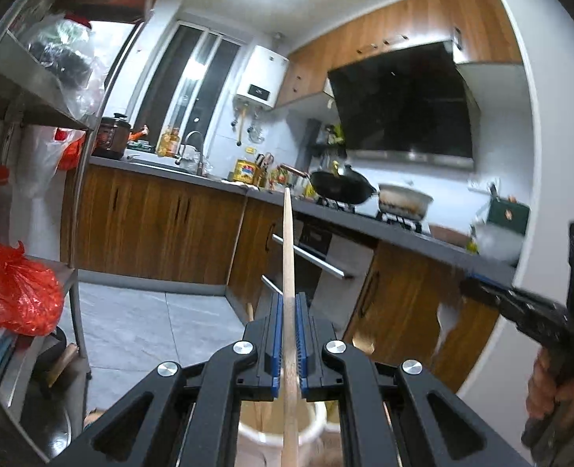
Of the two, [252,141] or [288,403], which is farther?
[252,141]

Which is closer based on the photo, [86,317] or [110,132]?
[86,317]

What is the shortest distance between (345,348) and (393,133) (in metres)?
1.39

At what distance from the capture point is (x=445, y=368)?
43.5 centimetres

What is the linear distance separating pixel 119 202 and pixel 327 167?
144.3 cm

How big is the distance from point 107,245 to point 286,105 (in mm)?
1651

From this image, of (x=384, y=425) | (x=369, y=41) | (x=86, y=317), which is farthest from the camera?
(x=369, y=41)

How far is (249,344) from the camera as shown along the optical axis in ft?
0.26

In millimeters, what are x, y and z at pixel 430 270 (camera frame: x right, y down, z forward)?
(370, 93, 540)

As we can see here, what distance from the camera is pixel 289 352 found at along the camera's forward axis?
0.10m

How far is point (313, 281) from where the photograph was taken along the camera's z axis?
3.011 ft

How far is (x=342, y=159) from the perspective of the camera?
1.68 m

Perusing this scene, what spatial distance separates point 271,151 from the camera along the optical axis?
1983 millimetres

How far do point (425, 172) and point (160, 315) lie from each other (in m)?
1.67

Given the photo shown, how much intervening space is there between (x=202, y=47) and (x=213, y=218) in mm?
1683

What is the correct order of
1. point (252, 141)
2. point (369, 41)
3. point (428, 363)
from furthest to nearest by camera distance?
1. point (252, 141)
2. point (369, 41)
3. point (428, 363)

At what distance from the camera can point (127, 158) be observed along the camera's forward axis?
1.41 metres

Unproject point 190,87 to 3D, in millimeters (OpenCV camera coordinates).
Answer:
(-852, -1309, 1753)

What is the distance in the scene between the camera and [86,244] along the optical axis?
1.09 metres

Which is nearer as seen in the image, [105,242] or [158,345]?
[158,345]

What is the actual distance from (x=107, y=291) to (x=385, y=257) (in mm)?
1519

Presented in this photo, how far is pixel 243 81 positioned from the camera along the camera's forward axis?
1.70 m

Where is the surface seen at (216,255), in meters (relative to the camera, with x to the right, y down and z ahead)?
(-0.475, 0.148, 1.578)
